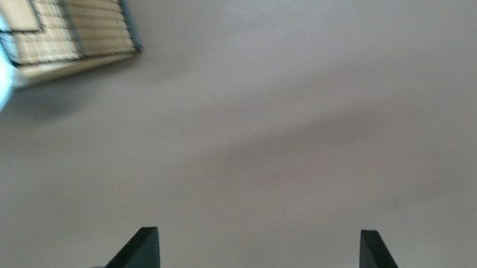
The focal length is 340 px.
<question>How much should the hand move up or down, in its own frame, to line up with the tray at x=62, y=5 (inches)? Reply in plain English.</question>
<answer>Jog 6.1 in up.</answer>
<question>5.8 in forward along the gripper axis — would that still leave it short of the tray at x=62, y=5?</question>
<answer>yes</answer>
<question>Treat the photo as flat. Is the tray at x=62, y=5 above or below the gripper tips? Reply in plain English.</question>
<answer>In the photo, the tray at x=62, y=5 is above the gripper tips.</answer>
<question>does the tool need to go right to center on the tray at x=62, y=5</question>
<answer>no</answer>
